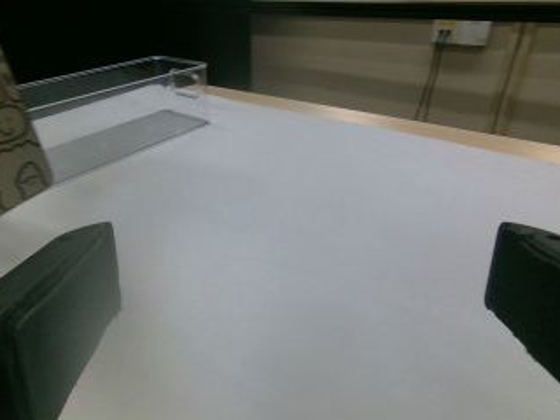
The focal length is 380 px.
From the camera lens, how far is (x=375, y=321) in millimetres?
208

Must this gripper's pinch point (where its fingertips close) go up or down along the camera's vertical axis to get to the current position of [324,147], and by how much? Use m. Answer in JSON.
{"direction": "up", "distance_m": 0.075}

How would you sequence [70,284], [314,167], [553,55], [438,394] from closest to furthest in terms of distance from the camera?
[70,284] → [438,394] → [314,167] → [553,55]

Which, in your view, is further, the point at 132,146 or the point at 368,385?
the point at 132,146

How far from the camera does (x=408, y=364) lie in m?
0.18

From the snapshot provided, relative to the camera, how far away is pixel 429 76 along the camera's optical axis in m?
1.41

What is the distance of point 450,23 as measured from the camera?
4.244 feet

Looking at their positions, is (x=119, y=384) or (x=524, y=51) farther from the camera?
(x=524, y=51)

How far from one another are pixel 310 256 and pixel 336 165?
5.62 inches

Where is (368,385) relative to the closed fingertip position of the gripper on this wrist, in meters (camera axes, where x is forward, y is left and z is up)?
(0.064, -0.036, -0.073)

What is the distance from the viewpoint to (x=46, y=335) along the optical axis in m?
0.06

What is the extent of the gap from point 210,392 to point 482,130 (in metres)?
1.50

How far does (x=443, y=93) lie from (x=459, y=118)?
0.11 m

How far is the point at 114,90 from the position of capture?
365mm

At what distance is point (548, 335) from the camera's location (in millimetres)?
78

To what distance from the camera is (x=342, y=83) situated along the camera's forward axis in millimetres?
1600

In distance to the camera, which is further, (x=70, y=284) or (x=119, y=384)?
(x=119, y=384)

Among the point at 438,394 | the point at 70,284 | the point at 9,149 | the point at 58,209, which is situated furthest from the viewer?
the point at 58,209

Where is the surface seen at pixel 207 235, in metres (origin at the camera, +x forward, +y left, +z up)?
(0.277, 0.053, -0.019)

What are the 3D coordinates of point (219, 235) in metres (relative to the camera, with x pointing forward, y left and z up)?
(0.277, 0.044, -0.019)

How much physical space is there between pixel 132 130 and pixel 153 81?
2.22 inches

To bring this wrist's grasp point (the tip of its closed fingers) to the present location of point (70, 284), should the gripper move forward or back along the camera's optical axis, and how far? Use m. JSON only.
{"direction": "back", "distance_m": 0.045}

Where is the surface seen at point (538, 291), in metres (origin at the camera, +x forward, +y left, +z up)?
(0.080, -0.054, -0.017)

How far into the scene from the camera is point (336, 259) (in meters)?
0.25

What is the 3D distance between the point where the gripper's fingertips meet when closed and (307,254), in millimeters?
147

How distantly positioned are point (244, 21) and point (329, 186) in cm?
130.1

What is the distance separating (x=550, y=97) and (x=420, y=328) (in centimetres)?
141.8
